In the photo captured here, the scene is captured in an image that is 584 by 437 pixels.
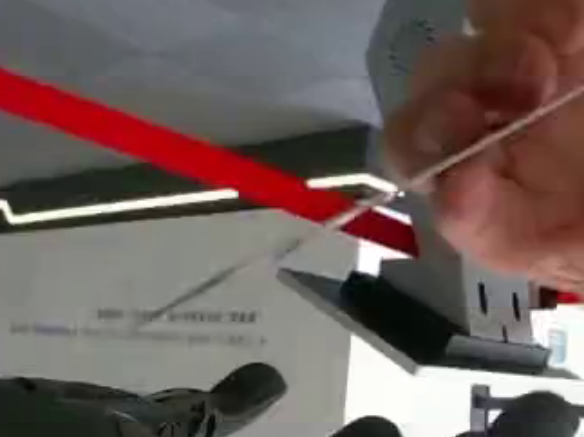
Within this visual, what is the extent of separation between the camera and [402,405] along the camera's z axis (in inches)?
134.64

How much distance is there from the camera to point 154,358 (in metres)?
3.939

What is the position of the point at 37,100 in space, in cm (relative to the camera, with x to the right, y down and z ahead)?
(-25.7, -12.0, 83.4)

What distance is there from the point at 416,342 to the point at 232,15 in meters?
1.730

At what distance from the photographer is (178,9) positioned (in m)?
2.565

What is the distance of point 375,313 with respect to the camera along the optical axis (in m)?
1.132

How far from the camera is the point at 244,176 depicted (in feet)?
3.313

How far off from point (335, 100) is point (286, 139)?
0.652m

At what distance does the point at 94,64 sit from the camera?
3.136 meters

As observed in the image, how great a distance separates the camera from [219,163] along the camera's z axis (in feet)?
3.221

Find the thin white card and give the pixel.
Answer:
(518,123)

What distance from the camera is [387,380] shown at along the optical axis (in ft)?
11.027

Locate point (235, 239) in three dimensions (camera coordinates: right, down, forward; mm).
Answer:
(-254, 102, 3752)
